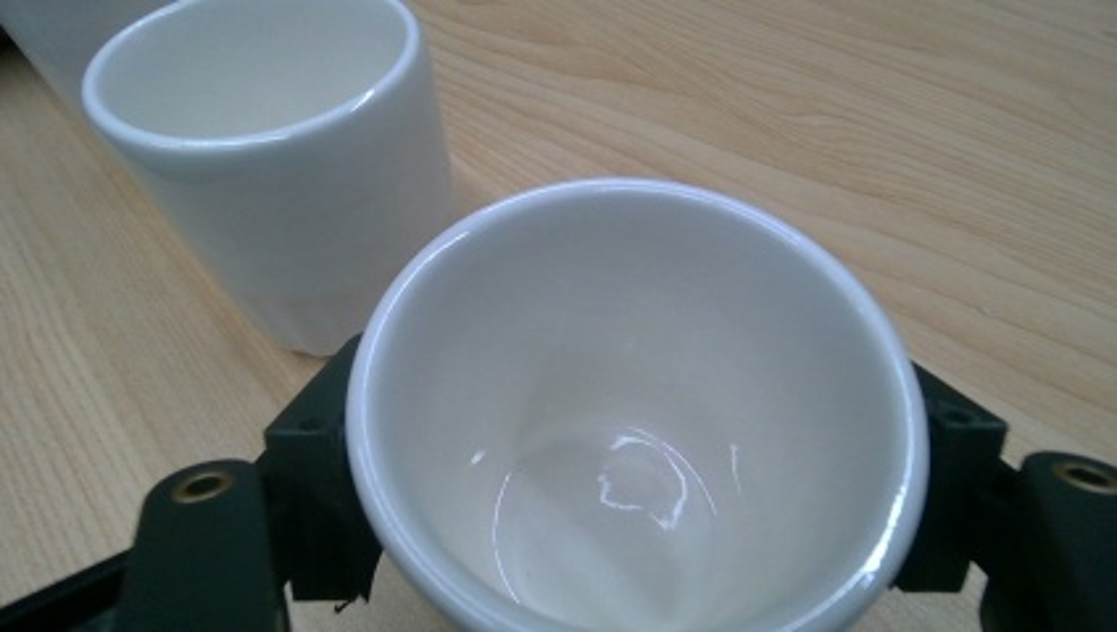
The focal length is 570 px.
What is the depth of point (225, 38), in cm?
12.6
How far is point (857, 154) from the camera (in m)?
0.195
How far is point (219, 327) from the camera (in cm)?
15.5
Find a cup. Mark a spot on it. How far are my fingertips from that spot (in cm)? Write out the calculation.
Where the fingertips would meet: at (602, 349), depth ~ 11.2 cm
Cup: at (633, 406), depth ~ 10.6 cm
Ahead = object depth - fingertip depth = 10.6 - 11.2 = -0.6 cm
Right of the fingertips ~ 0.5 cm
Down from the fingertips ~ 1.0 cm
Distance = sqrt(ahead**2 + right**2 + down**2) = sqrt((-0.6)**2 + 0.5**2 + 1.0**2) = 1.3 cm
